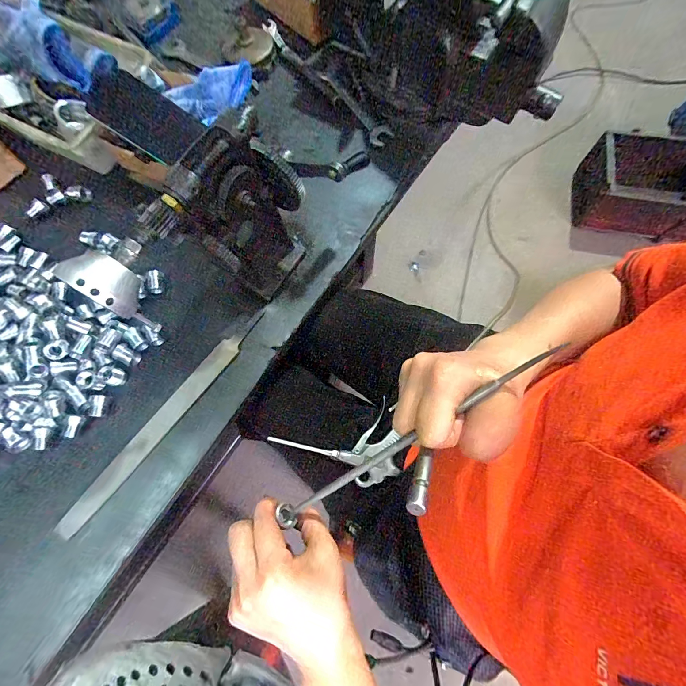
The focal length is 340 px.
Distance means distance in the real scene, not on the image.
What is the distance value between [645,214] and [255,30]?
1.170m

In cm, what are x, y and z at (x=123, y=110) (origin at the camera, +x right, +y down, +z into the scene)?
(-28.0, -29.7, 43.5)

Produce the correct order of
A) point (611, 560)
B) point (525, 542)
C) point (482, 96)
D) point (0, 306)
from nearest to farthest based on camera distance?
1. point (611, 560)
2. point (525, 542)
3. point (0, 306)
4. point (482, 96)

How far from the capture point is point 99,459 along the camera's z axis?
0.362 meters

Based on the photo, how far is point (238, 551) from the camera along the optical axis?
24.7 cm

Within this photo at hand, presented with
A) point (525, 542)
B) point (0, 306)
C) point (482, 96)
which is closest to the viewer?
point (525, 542)

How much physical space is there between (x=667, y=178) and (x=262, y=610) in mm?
1529

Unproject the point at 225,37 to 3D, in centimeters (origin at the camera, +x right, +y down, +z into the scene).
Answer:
(-17.8, -46.4, 51.8)

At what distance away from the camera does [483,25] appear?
36.3 cm

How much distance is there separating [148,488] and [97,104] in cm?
47.3

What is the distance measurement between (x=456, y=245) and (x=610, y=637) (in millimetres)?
1055

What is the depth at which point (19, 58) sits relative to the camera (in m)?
0.422

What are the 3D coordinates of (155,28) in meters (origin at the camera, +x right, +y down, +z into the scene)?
(-0.285, -0.478, 0.519)

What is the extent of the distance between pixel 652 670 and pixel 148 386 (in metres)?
0.441

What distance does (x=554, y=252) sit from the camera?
1.108m

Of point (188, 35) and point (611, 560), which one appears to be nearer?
point (611, 560)

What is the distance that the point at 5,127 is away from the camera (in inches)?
17.94

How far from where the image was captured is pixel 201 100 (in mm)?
448

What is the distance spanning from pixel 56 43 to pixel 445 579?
73.9cm

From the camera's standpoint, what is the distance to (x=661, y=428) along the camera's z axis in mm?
176

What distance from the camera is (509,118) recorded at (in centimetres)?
47.5

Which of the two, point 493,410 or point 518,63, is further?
point 518,63

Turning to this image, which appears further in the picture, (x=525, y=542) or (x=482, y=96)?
(x=482, y=96)
